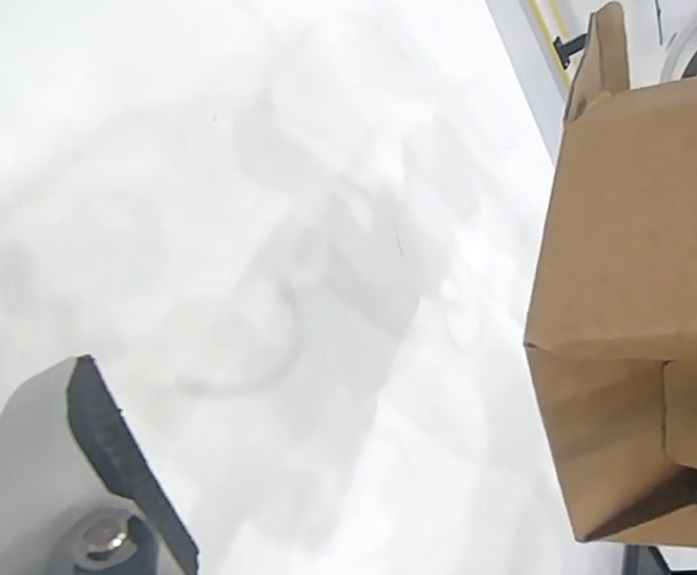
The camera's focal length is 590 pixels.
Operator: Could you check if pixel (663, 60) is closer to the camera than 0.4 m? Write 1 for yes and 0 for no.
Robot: 1
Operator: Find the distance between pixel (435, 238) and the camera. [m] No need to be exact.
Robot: 0.42 m
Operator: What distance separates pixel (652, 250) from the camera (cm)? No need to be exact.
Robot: 10 cm
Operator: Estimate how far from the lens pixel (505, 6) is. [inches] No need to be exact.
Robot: 98 in
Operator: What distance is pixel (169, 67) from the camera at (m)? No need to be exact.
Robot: 0.28 m
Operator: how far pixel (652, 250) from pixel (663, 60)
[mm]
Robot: 210 mm
